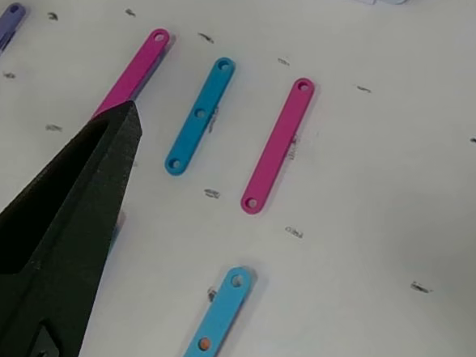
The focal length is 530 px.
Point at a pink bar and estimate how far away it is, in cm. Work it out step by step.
Pixel: (267, 169)
Edges: (248, 213), (307, 79)
Size in pixels = √((307 - 248)² + (213 - 79)²) = 146 px
True size ≈ 13.0 cm
Distance = focal length · true size / size in pixels = 530 · 13.0 / 146 = 47.2 cm
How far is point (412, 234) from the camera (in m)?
0.407
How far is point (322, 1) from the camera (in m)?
0.509
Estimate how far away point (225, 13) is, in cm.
51.8
